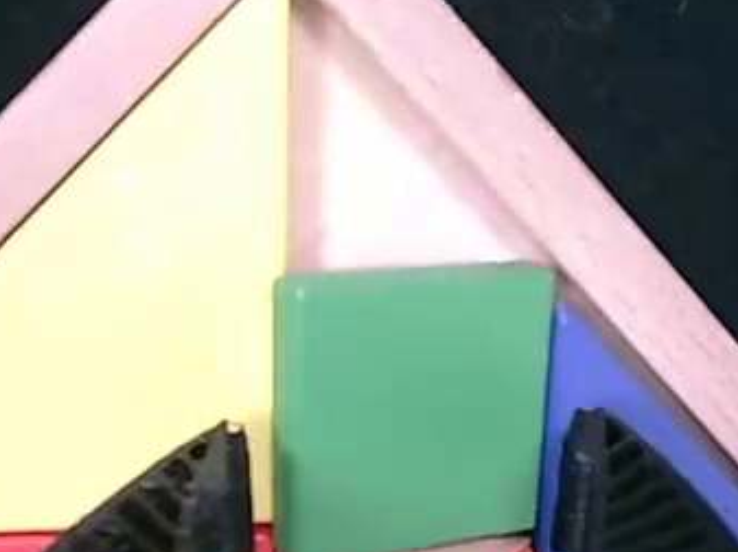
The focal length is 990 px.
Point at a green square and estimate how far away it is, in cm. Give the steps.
Position in the image: (408, 369)
Endpoints: (413, 270), (413, 548)
Size in the image = 548 − 270 = 278 px
Actual size ≈ 3.6 cm
Depth = focal length × actual size ÷ size in the image = 990 × 3.6 ÷ 278 = 12.8 cm
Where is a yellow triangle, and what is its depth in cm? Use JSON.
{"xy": [110, 331], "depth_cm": 12.6}
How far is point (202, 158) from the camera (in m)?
0.123
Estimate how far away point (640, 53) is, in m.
0.132
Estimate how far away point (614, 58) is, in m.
0.132
